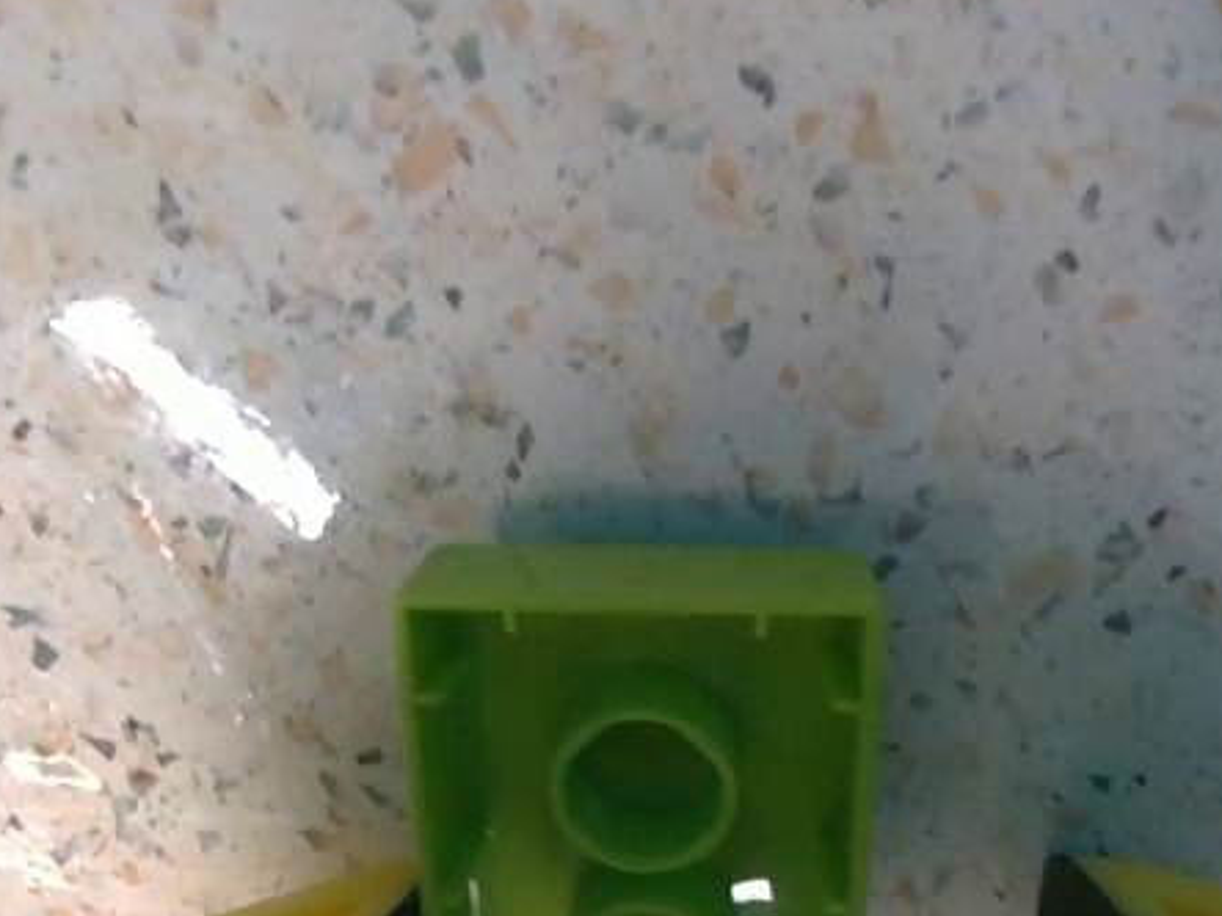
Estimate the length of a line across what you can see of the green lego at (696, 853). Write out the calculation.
Actual size ≈ 3.2 cm
Edge pixels: (423, 853), (867, 853)
Size in pixels = 867 - 423 = 444 px
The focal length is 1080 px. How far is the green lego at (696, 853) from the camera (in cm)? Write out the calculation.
Depth = focal length · actual size / size in pixels = 1080 · 3.2 / 444 = 7.8 cm
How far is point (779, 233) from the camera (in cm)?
7.5
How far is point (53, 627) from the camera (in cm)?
8.5
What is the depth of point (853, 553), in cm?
7.6
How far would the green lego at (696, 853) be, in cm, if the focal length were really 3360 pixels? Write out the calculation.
Depth = focal length · actual size / size in pixels = 3360 · 3.2 / 444 = 24.2 cm
